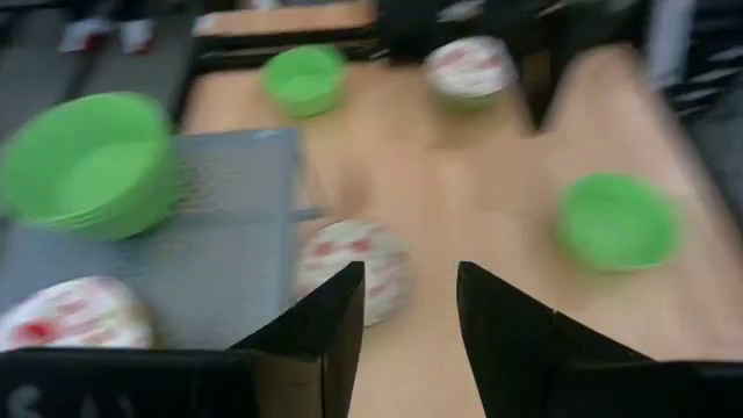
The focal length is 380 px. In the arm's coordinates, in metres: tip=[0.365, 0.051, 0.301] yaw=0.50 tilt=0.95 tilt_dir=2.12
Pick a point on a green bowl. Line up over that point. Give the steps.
Green bowl: pixel (618, 228)
Going straight down, the gripper lands at: (407, 411)
Offset right in the picture ≈ 0.263 m
Offset up in the picture ≈ 0.193 m
Picture right, in the arm's axes = (cos(yaw), sin(yaw)) = (cos(0.50), sin(0.50)) = (0.878, 0.479)
Picture up, in the arm's axes = (-sin(yaw), cos(yaw)) = (-0.479, 0.878)
Move = offset right × picture right + offset up × picture up = 0.263 × (0.878, 0.479) + 0.193 × (-0.479, 0.878) = (0.138, 0.295) m
Goal = tip + move = (0.365, 0.051) + (0.138, 0.295) = (0.503, 0.346) m
Length of the move = √(0.138² + 0.295²) = 0.326 m
Lined up before moving (within 0.02 m)? 0.326 ≥ 0.02, so no
